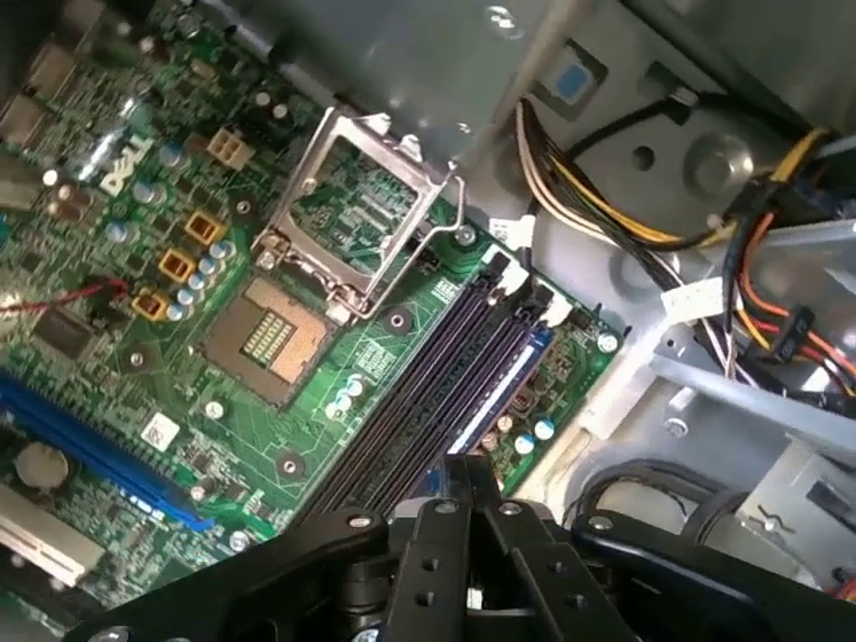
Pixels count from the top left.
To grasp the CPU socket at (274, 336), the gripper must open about 0.041 m.
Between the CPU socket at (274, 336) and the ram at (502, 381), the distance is 0.091 m.
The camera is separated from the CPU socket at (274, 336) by 0.210 m.
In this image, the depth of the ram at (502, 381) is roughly 0.194 m.
